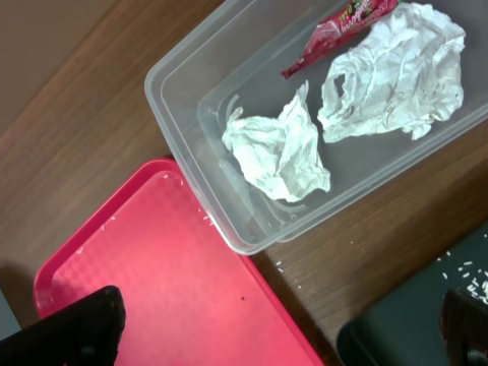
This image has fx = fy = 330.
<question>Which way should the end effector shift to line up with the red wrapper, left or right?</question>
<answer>Right</answer>
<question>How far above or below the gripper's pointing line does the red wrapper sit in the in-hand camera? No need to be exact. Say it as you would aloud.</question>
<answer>Up: eight centimetres</answer>
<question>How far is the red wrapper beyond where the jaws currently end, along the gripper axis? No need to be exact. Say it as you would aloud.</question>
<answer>Twenty-eight centimetres</answer>
